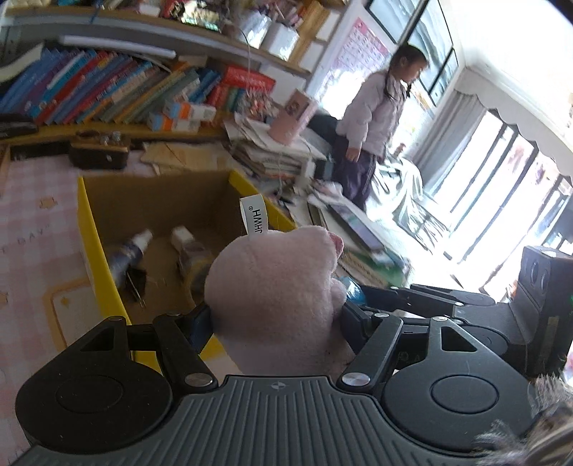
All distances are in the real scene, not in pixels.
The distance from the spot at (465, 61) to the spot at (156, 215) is 3835 millimeters.
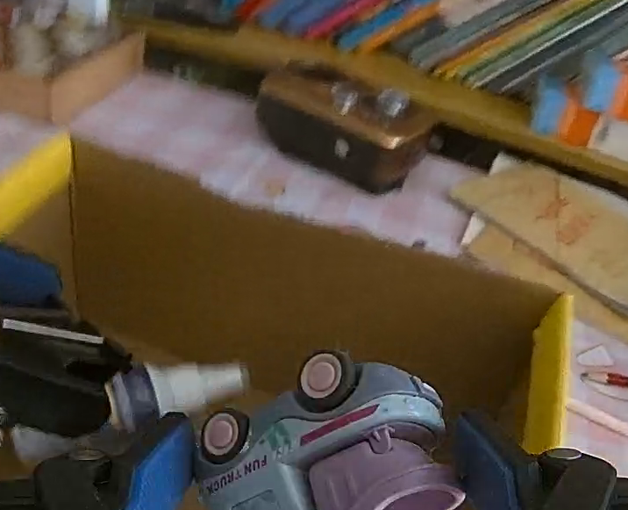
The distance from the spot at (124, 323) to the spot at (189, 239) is 81 millimeters.
